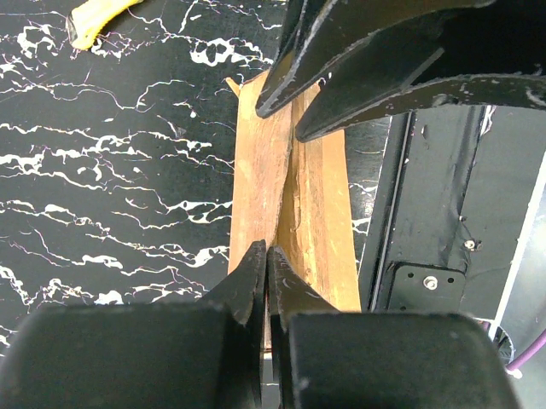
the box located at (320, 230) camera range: 7.8 inches
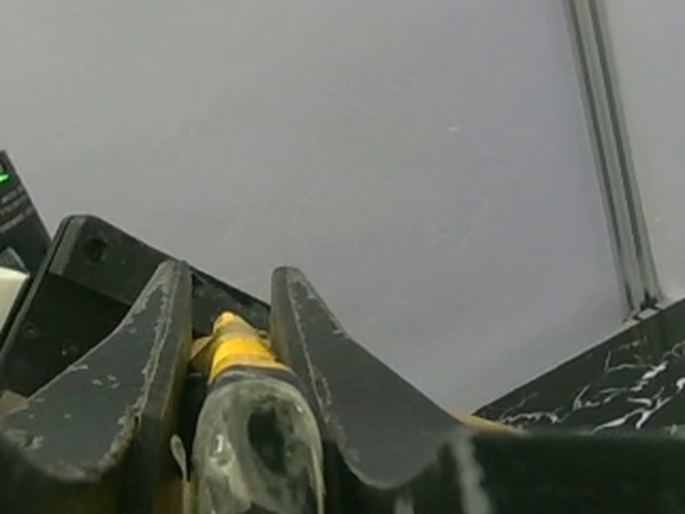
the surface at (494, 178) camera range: 37.4 inches
